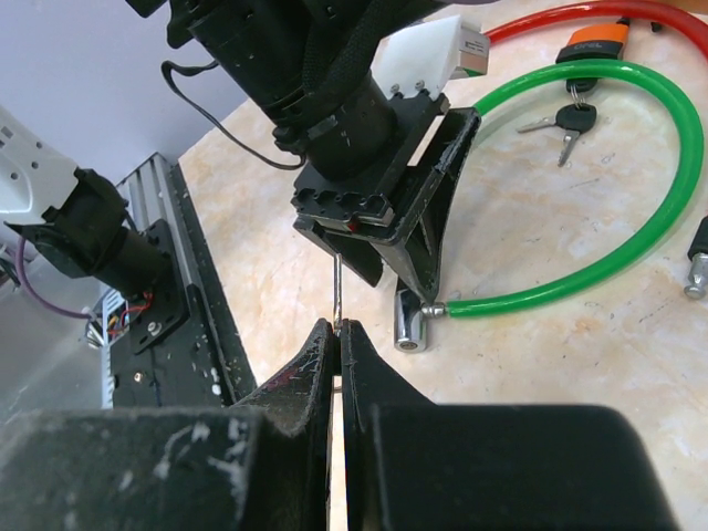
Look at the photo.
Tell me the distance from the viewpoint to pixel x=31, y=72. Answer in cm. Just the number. 59.5
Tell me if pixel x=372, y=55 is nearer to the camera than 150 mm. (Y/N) N
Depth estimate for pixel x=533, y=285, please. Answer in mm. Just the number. 280
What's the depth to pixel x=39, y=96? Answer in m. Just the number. 0.613
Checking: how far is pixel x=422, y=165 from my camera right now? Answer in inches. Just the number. 9.9
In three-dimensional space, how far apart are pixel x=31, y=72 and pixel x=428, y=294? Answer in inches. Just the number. 25.7
